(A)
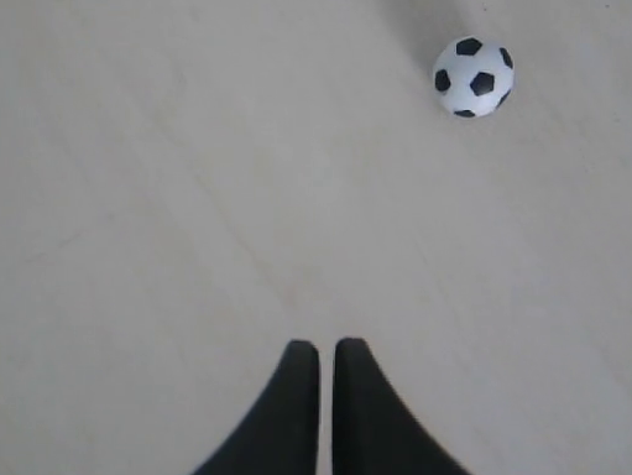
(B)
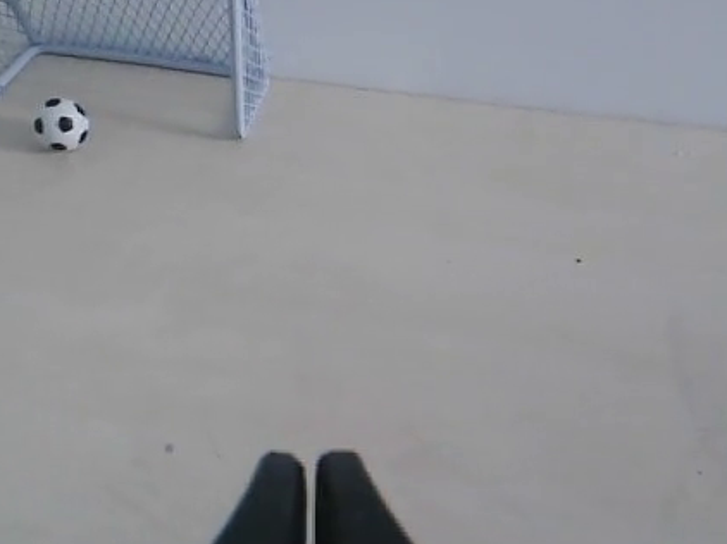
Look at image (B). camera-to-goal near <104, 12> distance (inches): 24.9
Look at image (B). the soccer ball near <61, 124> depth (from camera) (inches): 22.3
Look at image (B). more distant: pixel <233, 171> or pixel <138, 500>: pixel <233, 171>
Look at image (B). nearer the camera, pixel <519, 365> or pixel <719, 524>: pixel <719, 524>
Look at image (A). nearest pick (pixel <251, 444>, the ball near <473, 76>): pixel <251, 444>
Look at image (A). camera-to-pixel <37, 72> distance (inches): 12.6
